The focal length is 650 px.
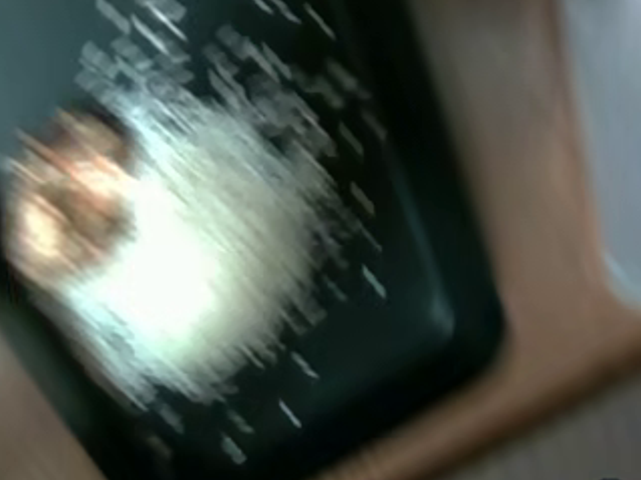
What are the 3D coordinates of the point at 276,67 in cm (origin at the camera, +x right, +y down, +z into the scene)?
(-1.9, -7.0, 27.2)

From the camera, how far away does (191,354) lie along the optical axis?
0.290 m

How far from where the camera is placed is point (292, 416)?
0.321 meters

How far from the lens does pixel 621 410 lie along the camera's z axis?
1.356 ft

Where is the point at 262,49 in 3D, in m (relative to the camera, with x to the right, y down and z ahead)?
(-0.024, -0.077, 0.269)

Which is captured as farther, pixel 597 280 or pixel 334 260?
pixel 597 280

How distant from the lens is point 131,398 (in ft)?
0.937

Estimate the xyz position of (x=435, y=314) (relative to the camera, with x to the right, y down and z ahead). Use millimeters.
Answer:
(58, 38, 338)

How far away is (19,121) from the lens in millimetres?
240

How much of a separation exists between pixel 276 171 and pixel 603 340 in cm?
23.1

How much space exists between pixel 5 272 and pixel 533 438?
308mm

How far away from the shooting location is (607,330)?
0.390 meters

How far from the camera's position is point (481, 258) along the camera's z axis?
0.323 metres

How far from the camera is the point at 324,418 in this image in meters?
0.329

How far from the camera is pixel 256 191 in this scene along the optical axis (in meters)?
0.282

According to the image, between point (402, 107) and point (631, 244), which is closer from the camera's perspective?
point (402, 107)

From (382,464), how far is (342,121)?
188 millimetres

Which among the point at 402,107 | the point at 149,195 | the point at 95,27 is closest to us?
the point at 95,27

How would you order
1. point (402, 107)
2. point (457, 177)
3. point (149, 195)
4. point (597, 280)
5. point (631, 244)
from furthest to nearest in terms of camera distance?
1. point (597, 280)
2. point (631, 244)
3. point (457, 177)
4. point (402, 107)
5. point (149, 195)

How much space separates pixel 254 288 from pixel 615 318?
8.80 inches

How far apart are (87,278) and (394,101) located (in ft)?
0.493

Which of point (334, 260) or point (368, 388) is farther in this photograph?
point (368, 388)

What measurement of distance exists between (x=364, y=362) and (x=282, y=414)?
4.9 cm
